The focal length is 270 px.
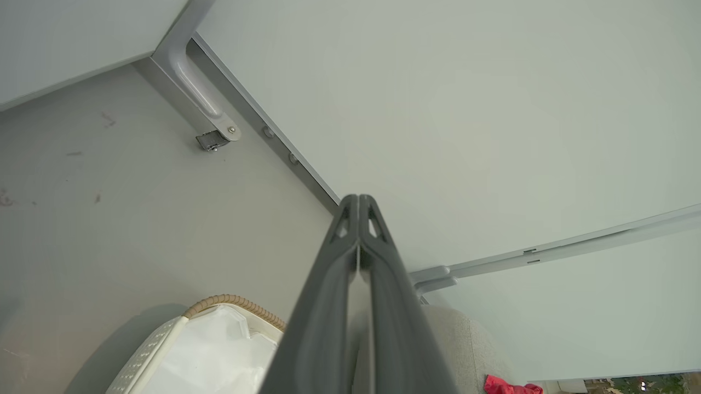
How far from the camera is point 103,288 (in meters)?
0.36

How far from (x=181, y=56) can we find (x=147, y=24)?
3.83 inches

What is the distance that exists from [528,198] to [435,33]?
45.7 centimetres

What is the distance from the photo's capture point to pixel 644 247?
672mm

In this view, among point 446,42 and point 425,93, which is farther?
point 425,93

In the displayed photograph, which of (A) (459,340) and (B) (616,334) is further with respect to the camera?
(B) (616,334)

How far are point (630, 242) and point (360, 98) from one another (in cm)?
80.3

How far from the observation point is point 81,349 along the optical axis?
317mm

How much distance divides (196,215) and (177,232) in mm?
49

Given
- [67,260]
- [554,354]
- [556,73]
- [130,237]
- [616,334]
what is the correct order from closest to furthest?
[67,260] < [130,237] < [556,73] < [616,334] < [554,354]

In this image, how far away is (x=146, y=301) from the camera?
393 mm

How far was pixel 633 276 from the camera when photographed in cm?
74.1

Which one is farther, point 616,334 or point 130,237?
point 616,334

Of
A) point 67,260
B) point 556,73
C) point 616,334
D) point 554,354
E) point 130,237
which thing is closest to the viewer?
point 67,260

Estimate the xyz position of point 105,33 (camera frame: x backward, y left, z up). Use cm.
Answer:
(-31.2, 30.4, 19.3)

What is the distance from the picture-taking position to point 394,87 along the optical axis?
21.50 inches

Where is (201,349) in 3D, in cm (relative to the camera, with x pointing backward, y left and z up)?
(-36.6, 21.0, -22.8)

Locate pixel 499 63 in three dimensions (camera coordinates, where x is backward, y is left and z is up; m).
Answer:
(-0.476, -0.271, 0.226)

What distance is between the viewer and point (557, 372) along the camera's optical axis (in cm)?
120.1

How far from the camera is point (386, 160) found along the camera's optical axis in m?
0.66

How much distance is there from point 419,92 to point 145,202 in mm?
544

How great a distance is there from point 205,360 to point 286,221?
35.6 centimetres

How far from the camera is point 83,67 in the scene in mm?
339
